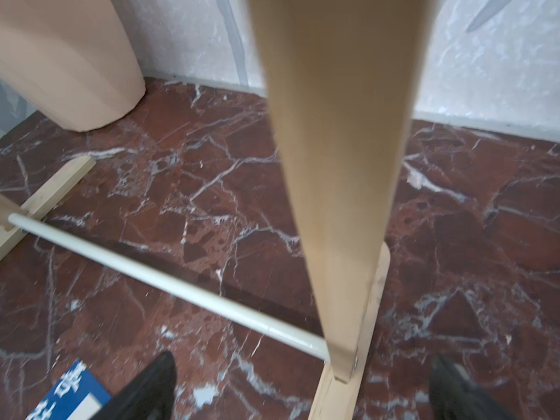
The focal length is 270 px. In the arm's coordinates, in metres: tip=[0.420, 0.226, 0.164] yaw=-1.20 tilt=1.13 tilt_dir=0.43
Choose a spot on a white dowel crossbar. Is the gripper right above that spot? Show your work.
White dowel crossbar: at (245, 316)
Where the gripper would land: (325, 402)
Offset right in the picture ≈ -0.066 m
Offset up in the picture ≈ 0.057 m
Picture right, in the arm's axes = (cos(yaw), sin(yaw)) = (cos(-1.20), sin(-1.20)) = (0.362, -0.932)
Picture up, in the arm's axes = (-sin(yaw), cos(yaw)) = (0.932, 0.362)
Move = offset right · picture right + offset up · picture up = -0.066 · (0.362, -0.932) + 0.057 · (0.932, 0.362) = (0.029, 0.082) m
Target = tip + move = (0.420, 0.226) + (0.029, 0.082) = (0.449, 0.308) m
Distance to move = √(0.029² + 0.082²) = 0.087 m
Lined up (within 0.02 m)? 0.087 ≥ 0.02, so no
